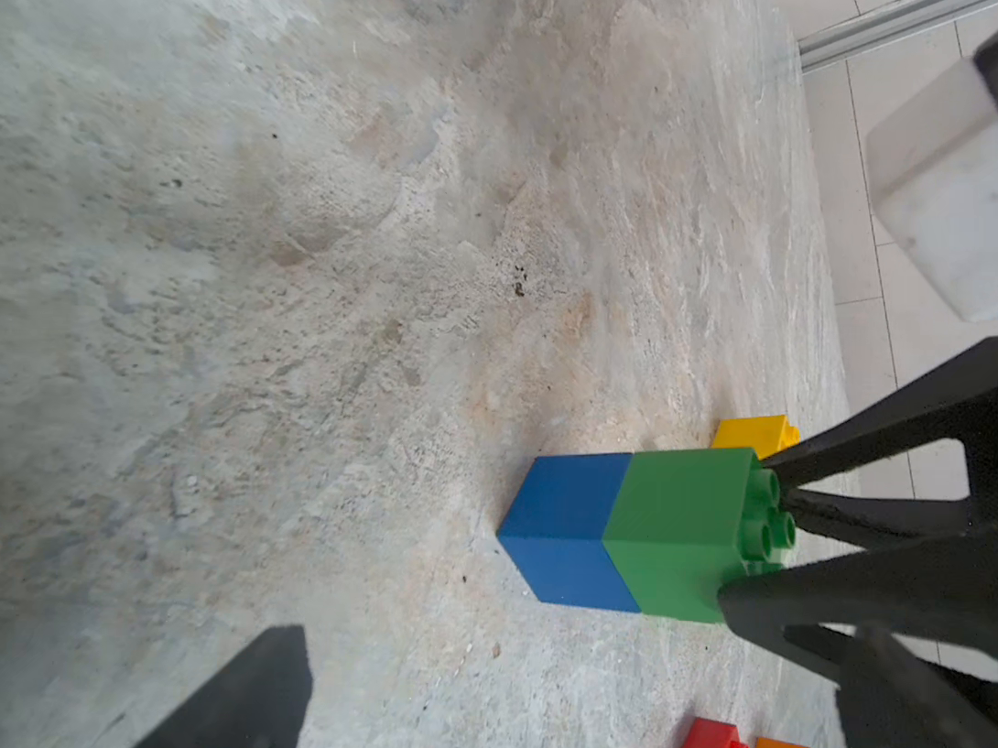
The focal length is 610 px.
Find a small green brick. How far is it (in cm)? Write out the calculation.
Location: (699, 530)
Endpoints: (604, 535), (793, 535)
Span in the image = 793 - 604 = 189 px
Real span ≈ 5.2 cm
Depth = focal length · real span / span in the image = 610 · 5.2 / 189 = 16.8 cm
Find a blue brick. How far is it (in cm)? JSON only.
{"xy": [552, 530], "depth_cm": 17.6}
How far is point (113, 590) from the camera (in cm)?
10.4
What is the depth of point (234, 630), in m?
0.119
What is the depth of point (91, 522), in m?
0.103
